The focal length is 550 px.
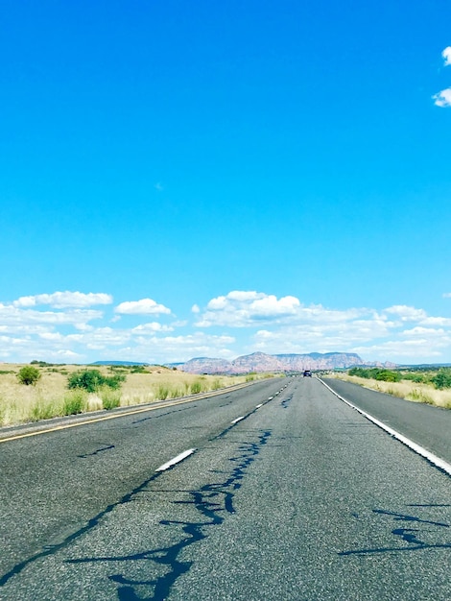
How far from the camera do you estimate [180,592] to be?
3598 millimetres

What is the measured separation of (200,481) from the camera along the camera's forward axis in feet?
23.8

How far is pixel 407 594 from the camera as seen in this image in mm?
3572

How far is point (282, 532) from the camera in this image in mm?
4922

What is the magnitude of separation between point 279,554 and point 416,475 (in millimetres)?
4142

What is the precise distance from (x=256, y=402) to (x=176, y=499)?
19.7 m

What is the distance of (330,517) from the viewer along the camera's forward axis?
5434mm

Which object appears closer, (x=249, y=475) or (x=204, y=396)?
(x=249, y=475)

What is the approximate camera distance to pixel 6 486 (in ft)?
22.4

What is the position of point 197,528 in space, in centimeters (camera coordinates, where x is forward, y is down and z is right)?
(509, 211, -26)

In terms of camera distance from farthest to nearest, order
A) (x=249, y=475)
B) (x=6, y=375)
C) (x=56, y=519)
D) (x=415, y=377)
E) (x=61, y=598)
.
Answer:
(x=415, y=377)
(x=6, y=375)
(x=249, y=475)
(x=56, y=519)
(x=61, y=598)

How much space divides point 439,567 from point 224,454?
571 cm

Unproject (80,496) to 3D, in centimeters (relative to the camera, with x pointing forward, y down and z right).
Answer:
(629, 224, -166)

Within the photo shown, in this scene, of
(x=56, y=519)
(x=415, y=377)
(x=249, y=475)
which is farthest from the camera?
(x=415, y=377)

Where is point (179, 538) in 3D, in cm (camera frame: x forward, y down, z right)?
(478, 206, -40)

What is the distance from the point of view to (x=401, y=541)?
4715mm

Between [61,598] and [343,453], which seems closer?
[61,598]

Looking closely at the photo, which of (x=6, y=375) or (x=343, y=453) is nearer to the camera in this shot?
(x=343, y=453)

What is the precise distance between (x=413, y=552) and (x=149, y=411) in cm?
1632

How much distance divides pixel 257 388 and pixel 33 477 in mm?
39638

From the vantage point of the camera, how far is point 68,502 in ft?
19.7

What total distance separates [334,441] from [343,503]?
5.61m

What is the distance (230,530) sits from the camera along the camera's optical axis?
5.00 m
